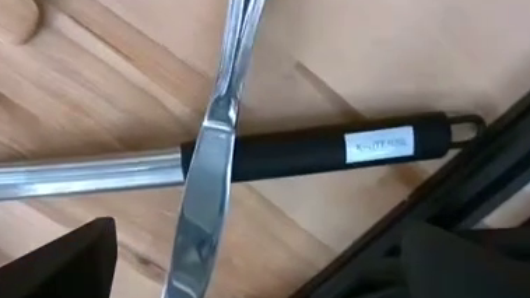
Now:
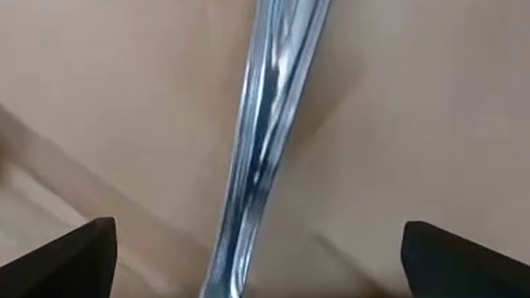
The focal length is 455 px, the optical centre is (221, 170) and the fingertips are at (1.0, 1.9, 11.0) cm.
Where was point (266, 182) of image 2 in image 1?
[253, 30]
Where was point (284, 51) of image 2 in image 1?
out of view
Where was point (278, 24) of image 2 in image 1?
out of view
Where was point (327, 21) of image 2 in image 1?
out of view
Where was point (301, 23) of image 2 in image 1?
out of view
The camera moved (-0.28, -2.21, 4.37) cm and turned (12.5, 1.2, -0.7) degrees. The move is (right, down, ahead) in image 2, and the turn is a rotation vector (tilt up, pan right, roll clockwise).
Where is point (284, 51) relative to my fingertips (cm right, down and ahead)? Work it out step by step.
Same point in image 1: out of view, so can't triangulate
Estimated depth: about 12.1 cm
Right of the camera = (x - centre x) * depth / focal length = (284 - 221) * 12.1 / 455 = 1.7 cm
Down from the camera = (y - centre y) * depth / focal length = (51 - 170) * 12.1 / 455 = -3.2 cm
Offset = (right, down, depth) - fingertips = (1.7, -3.2, 12.1) - (1.0, 1.9, 11.0) = (0.7, -5.1, 1.1) cm
Between the fingers? no
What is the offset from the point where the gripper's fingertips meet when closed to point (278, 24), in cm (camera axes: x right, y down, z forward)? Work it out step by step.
Same point in image 1: out of view, so can't triangulate
Estimated depth: about 12.1 cm
Right of the camera = (x - centre x) * depth / focal length = (278 - 221) * 12.1 / 455 = 1.5 cm
Down from the camera = (y - centre y) * depth / focal length = (24 - 170) * 12.1 / 455 = -3.9 cm
Offset = (right, down, depth) - fingertips = (1.5, -3.9, 12.1) - (1.0, 1.9, 11.0) = (0.5, -5.8, 1.1) cm
Between the fingers? no
